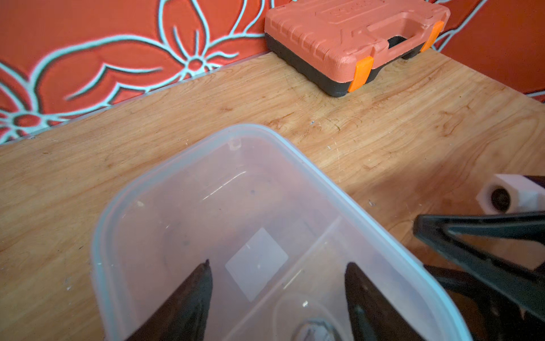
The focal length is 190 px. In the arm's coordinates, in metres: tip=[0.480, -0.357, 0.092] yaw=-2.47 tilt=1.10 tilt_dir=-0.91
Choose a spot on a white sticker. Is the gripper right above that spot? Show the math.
White sticker: at (260, 258)
Spot straight below the gripper: (274, 288)
Gap right in the picture ~ -0.013 m
Gap up in the picture ~ 0.021 m
Picture right, in the arm's axes = (cos(yaw), sin(yaw)) = (cos(-2.47), sin(-2.47)) = (-0.783, -0.622)
Picture up, in the arm's axes = (-sin(yaw), cos(yaw)) = (0.622, -0.783)
Move = gap right * picture right + gap up * picture up = -0.013 * (-0.783, -0.622) + 0.021 * (0.622, -0.783) = (0.023, -0.008) m
Target = tip + move = (0.480, -0.357) + (0.023, -0.008) = (0.503, -0.365) m
Distance to move = sqrt(0.023**2 + (-0.008)**2) = 0.024 m
Lined up (within 0.02 m)? 0.024 >= 0.02, so no
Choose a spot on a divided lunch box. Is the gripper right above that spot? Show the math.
Divided lunch box: at (237, 204)
Spot straight below the gripper: (274, 288)
Gap right in the picture ~ -0.038 m
Gap up in the picture ~ 0.068 m
Picture right, in the arm's axes = (cos(yaw), sin(yaw)) = (cos(-2.47), sin(-2.47)) = (-0.783, -0.622)
Picture up, in the arm's axes = (-sin(yaw), cos(yaw)) = (0.622, -0.783)
Move = gap right * picture right + gap up * picture up = -0.038 * (-0.783, -0.622) + 0.068 * (0.622, -0.783) = (0.072, -0.030) m
Target = tip + move = (0.480, -0.357) + (0.072, -0.030) = (0.552, -0.387) m
Distance to move = sqrt(0.072**2 + (-0.030)**2) = 0.078 m
Lined up (within 0.02 m)? 0.078 >= 0.02, so no
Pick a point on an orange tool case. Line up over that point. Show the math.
Orange tool case: at (337, 39)
Spot straight below the gripper: (274, 288)
Gap right in the picture ~ 0.086 m
Gap up in the picture ~ 0.267 m
Picture right, in the arm's axes = (cos(yaw), sin(yaw)) = (cos(-2.47), sin(-2.47)) = (-0.783, -0.622)
Picture up, in the arm's axes = (-sin(yaw), cos(yaw)) = (0.622, -0.783)
Move = gap right * picture right + gap up * picture up = 0.086 * (-0.783, -0.622) + 0.267 * (0.622, -0.783) = (0.099, -0.263) m
Target = tip + move = (0.480, -0.357) + (0.099, -0.263) = (0.579, -0.620) m
Distance to move = sqrt(0.099**2 + (-0.263)**2) = 0.281 m
Lined up before moving (within 0.02 m)? 0.281 >= 0.02, so no
